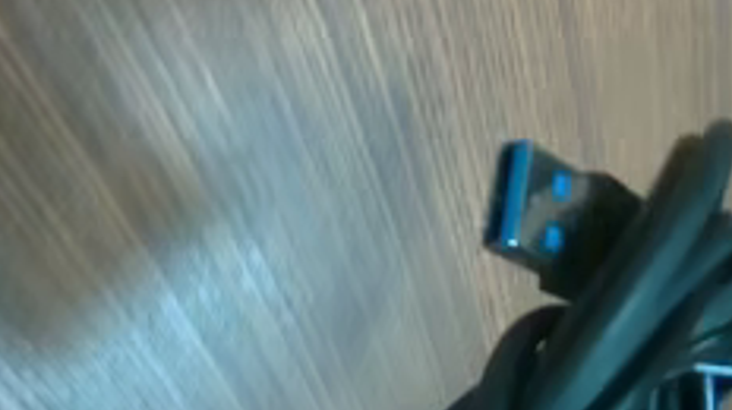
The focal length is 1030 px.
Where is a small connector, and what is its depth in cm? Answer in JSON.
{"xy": [560, 212], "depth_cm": 12.2}
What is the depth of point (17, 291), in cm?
24.3
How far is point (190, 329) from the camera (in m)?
0.281
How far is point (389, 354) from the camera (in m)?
0.336
